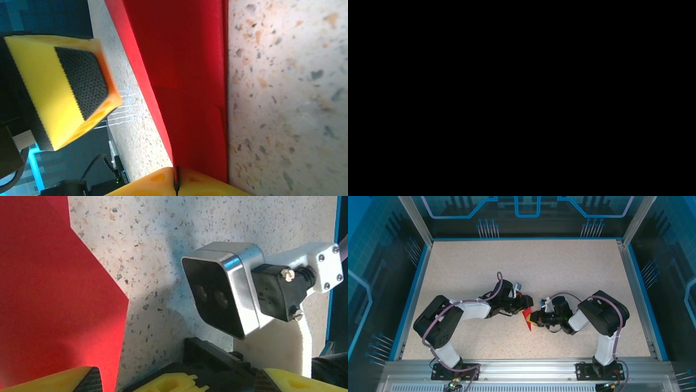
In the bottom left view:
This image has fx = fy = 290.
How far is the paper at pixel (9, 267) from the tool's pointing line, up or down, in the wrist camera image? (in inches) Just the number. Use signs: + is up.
1
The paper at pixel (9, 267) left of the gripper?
Yes.
